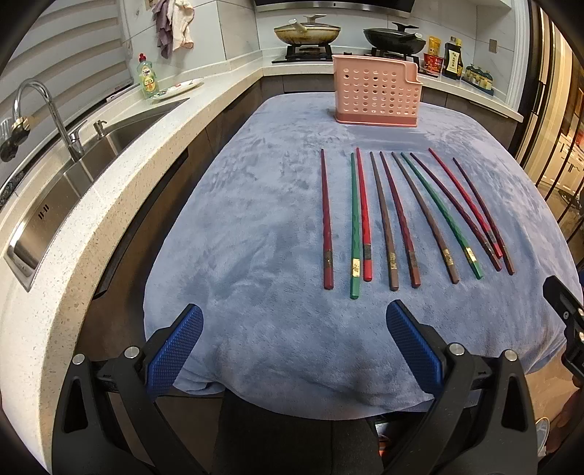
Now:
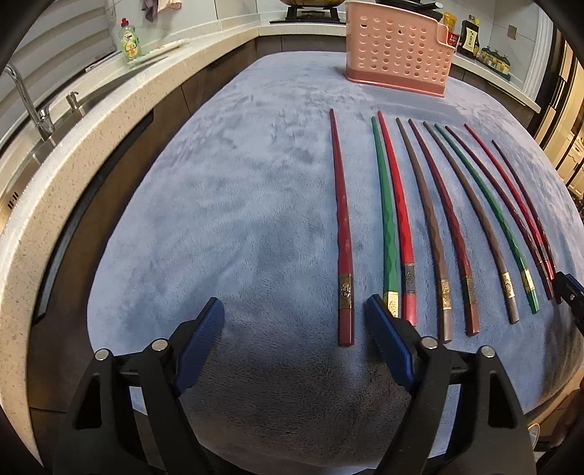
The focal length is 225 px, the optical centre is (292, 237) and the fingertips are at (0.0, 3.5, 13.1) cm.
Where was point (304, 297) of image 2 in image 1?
[303, 263]
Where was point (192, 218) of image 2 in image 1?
[232, 224]
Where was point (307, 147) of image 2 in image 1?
[305, 178]
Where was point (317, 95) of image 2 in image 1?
[312, 138]
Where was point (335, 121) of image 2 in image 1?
[324, 158]
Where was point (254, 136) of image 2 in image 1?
[268, 171]
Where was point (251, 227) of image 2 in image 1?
[271, 228]
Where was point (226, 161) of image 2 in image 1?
[251, 189]
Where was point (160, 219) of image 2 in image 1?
[208, 225]
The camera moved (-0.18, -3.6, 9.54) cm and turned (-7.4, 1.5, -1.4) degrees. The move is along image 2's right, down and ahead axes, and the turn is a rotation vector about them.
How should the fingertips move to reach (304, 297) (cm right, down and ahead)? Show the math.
Match in image 1: (303, 263)
Lens distortion: small
Without the rotation = (303, 263) rotated by (7.4, -1.5, 1.4) degrees = (297, 234)
Disparity in y = 234 - 297 = -63 px
Pixels from centre = 234 - 237 = -3 px
Depth = (focal length × move down - pixels from centre × move ahead) / disparity = (225 × (-3.6) - (-3) × 9.54) / (-63) = (-810 - (-28.62)) / (-63) = -781.38 / (-63) = 12.4 cm
Right of the camera = (x - centre x) × depth / focal length = (304 - 292) × 12.4 / 225 = 0.7 cm
Down from the camera = (y - centre y) × depth / focal length = (297 - 237) × 12.4 / 225 = 3.3 cm
From the fingertips = (right, down, depth) - fingertips = (0.7, 3.3, 12.4) - (0.0, 3.5, 13.1) = (0.7, -0.2, -0.7) cm
Would the fingertips close on that exact spot? yes
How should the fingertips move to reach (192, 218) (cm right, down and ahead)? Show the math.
Match in image 1: (232, 224)
Lens distortion: too large to triangulate
Depth ≈ 15.7 cm
Right of the camera ≈ -7.5 cm
Down from the camera ≈ -1.4 cm
From the fingertips = (right, down, depth) - fingertips = (-7.5, -1.4, 15.7) - (0.0, 3.5, 13.1) = (-7.5, -4.9, 2.6) cm
Would the fingertips close on that exact spot? no
